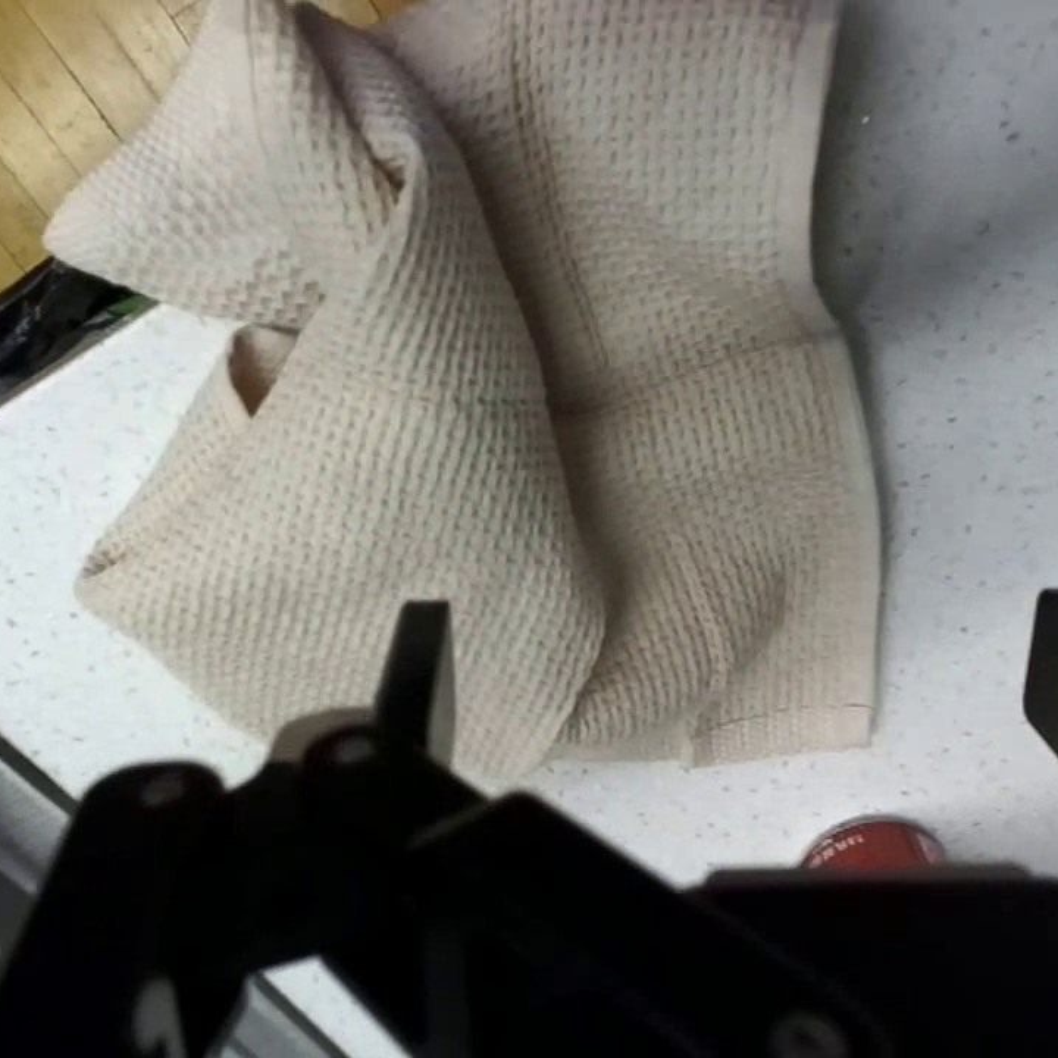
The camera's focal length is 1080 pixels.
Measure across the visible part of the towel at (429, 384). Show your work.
True size ≈ 17.9 cm
Opposite edges: (195, 404), (845, 350)
Size in pixels = √((845 - 195)² + (404 - 350)²) = 652 px
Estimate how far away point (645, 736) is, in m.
0.350
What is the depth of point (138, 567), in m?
0.298
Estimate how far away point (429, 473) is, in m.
0.264
